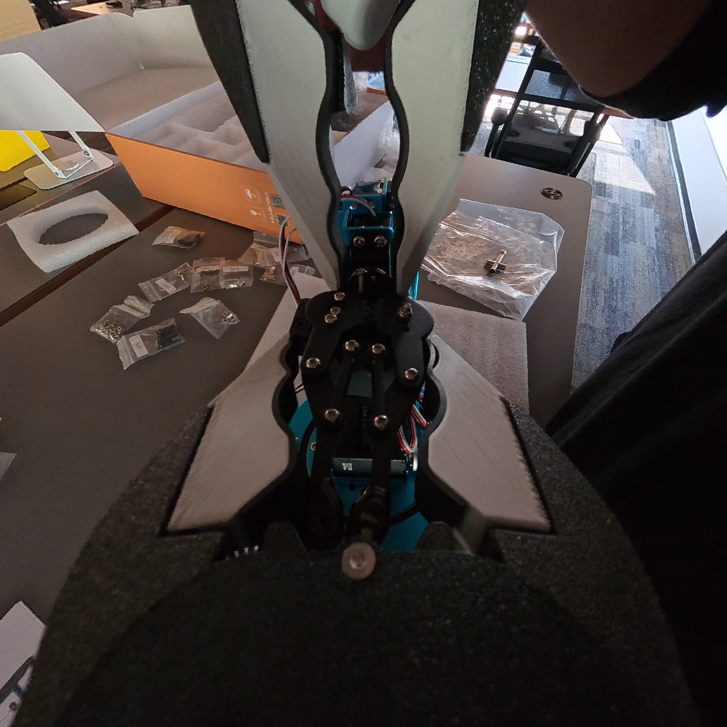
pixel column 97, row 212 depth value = 44.8 centimeters.
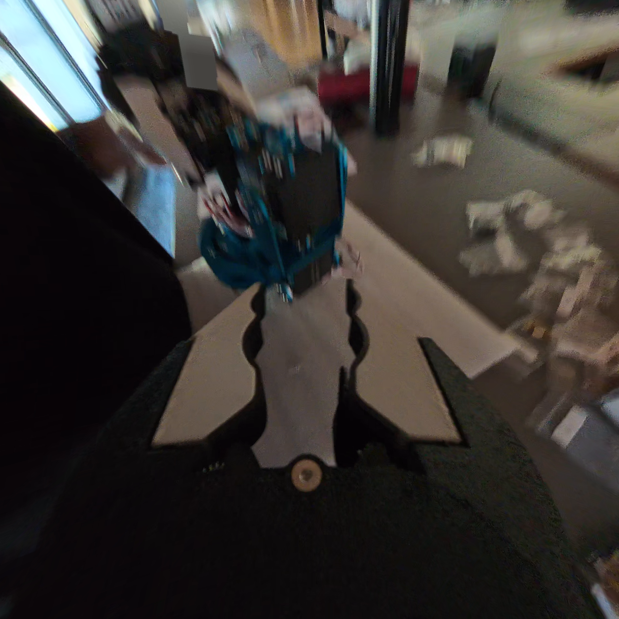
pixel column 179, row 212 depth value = 47.1 centimeters.
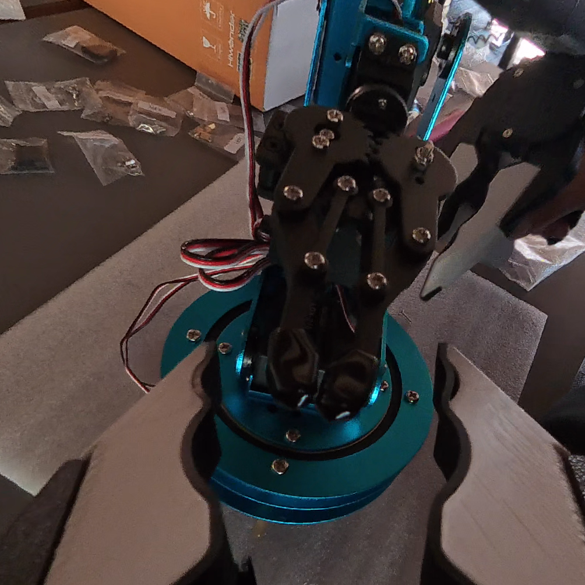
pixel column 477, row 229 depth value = 30.3 centimeters.
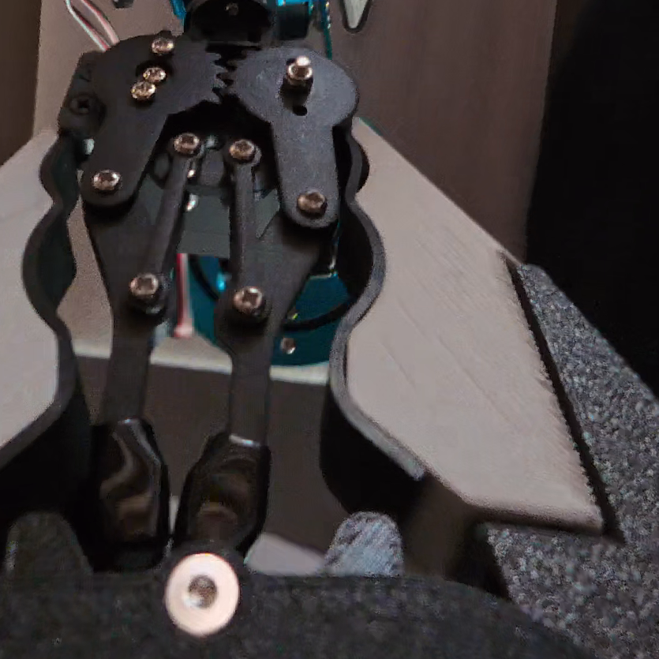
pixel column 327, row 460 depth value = 8.7 centimeters.
